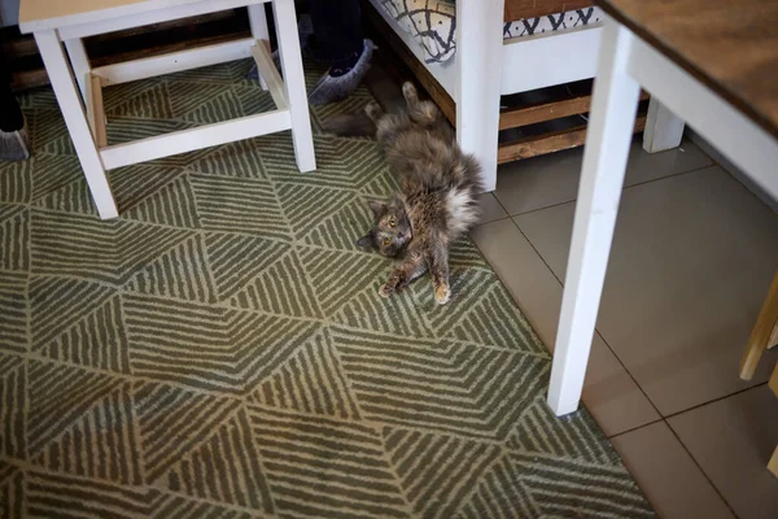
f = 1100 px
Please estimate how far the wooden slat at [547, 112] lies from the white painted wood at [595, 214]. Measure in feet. About 2.4 ft.
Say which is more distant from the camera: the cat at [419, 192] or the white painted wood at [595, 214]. That would be the cat.
